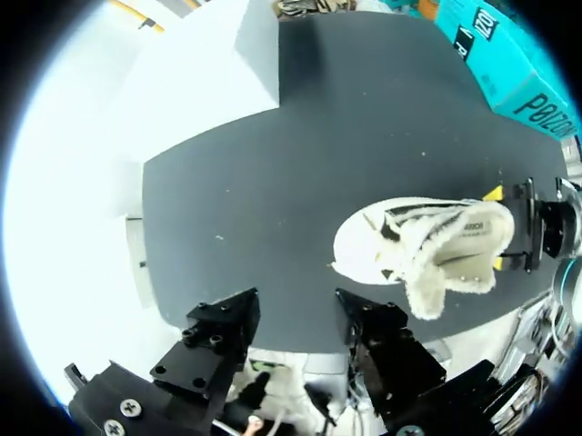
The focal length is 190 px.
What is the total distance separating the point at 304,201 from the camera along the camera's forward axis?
255 mm

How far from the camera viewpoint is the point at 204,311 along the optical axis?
81 mm

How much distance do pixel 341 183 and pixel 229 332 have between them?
0.216m

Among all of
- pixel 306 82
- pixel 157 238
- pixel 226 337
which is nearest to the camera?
pixel 226 337

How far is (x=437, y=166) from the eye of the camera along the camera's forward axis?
20.6 cm

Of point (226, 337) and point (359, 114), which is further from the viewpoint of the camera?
point (359, 114)

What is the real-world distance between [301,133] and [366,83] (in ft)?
0.443

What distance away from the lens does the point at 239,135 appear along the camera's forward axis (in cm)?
27.5

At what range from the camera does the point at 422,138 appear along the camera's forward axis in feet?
0.683

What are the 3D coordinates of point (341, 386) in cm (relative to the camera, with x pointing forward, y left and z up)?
(69.4, -20.9, -81.2)

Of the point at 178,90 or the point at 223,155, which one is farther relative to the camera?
the point at 223,155

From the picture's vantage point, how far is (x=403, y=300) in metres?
0.228

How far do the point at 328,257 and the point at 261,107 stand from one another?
0.243m

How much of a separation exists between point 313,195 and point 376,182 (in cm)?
8.6

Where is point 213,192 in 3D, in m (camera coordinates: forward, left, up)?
(0.290, 0.142, 0.055)

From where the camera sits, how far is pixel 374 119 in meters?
0.224

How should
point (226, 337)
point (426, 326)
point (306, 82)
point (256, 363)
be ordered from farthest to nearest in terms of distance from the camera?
1. point (256, 363)
2. point (306, 82)
3. point (426, 326)
4. point (226, 337)

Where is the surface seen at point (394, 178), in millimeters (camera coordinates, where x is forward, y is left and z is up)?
(224, -123, 61)

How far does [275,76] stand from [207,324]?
33.1 cm

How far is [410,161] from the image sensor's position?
8.51 inches

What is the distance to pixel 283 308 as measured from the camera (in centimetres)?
27.1

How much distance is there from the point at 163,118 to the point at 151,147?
0.408 ft

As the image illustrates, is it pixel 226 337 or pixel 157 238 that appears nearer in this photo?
pixel 226 337
